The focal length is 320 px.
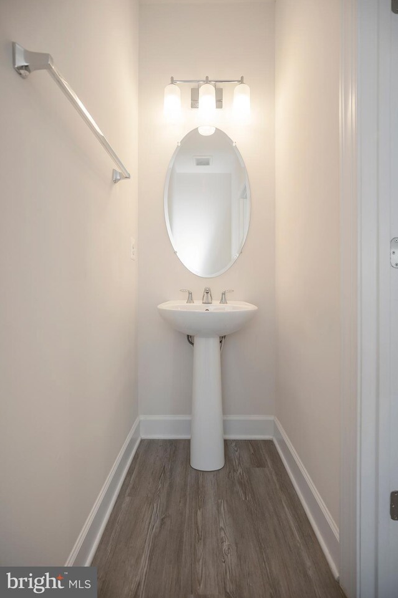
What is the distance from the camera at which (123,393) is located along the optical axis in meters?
1.57

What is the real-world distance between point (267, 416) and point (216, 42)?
2259mm

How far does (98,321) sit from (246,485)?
1.00m

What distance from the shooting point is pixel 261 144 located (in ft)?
6.23

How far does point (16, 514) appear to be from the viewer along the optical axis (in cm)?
66

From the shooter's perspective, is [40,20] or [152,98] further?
[152,98]

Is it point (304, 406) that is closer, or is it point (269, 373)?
point (304, 406)

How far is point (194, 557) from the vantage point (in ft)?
3.48

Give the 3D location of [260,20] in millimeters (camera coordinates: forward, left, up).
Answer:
(1878, -365, 1651)

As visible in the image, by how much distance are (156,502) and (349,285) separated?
3.78 feet

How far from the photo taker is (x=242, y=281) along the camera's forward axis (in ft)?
6.29

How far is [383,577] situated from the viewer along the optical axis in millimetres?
885

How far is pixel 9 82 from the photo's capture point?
2.10ft

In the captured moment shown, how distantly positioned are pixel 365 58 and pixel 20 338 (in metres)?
1.15

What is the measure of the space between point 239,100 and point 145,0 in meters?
0.84

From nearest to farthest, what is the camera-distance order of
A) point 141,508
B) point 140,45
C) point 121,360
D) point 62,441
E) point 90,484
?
point 62,441
point 90,484
point 141,508
point 121,360
point 140,45

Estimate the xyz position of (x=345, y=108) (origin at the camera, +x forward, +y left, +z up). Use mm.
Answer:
(941, -435, 567)

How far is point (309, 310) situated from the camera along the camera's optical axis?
1.32 meters

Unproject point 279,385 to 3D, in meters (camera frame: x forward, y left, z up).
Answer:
(1.84, -0.46, -0.50)

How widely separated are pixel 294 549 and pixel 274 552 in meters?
0.07

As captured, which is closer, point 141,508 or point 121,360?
point 141,508

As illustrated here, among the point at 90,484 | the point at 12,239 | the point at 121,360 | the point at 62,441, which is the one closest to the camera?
the point at 12,239

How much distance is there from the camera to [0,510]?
24.0 inches
